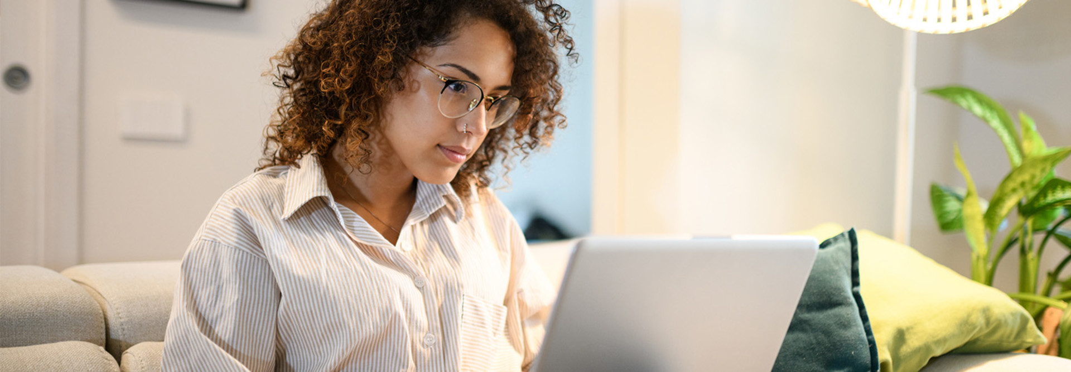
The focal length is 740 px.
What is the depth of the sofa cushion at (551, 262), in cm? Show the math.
Edge pixels: (554, 241), (554, 293)
Real size ≈ 12.3 cm
Size in pixels = 293 − 241 = 52 px
Distance from the camera = focal length × real size ÷ size in pixels = 740 × 12.3 ÷ 52 = 175.0 cm
